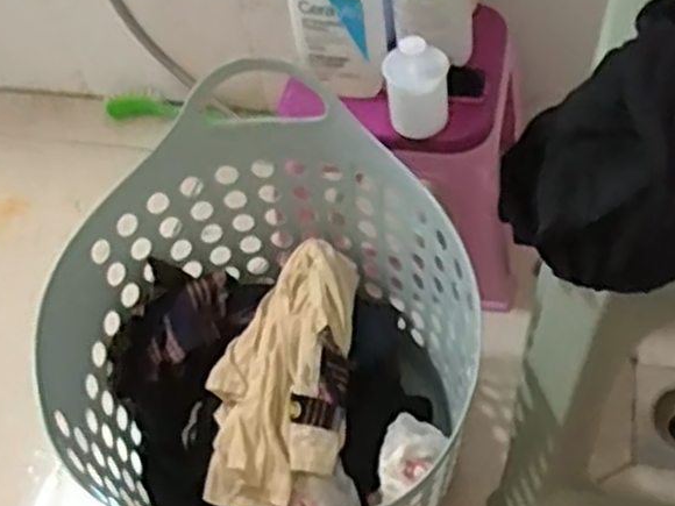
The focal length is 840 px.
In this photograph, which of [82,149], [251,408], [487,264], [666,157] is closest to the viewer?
[666,157]

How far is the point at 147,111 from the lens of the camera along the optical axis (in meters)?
1.349

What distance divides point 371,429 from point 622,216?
1.728 ft

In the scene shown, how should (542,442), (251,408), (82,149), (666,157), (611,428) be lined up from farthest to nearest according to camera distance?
1. (82,149)
2. (611,428)
3. (251,408)
4. (542,442)
5. (666,157)

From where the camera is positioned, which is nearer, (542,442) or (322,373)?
(542,442)

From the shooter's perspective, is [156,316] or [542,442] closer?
[542,442]

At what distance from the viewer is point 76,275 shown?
0.806 meters

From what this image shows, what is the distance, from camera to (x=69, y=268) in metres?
0.796

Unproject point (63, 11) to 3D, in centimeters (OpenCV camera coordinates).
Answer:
(-40.3, -35.8, 126.4)

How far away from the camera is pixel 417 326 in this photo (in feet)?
3.137

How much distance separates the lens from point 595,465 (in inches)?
35.52

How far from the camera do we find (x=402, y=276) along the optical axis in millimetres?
899

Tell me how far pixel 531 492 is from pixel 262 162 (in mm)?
422

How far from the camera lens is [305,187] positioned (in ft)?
2.938

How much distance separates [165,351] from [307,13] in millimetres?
365

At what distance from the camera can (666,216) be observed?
44.0 cm

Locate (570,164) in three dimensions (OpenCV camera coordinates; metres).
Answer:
(0.135, -0.051, 0.477)

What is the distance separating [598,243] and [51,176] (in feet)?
3.455

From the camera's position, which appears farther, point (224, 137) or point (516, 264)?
point (516, 264)

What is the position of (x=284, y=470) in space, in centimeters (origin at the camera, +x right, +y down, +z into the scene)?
(-4.8, 20.2, 81.0)

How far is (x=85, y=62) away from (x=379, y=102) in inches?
26.53

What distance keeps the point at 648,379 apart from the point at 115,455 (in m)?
0.599

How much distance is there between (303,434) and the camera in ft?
2.665
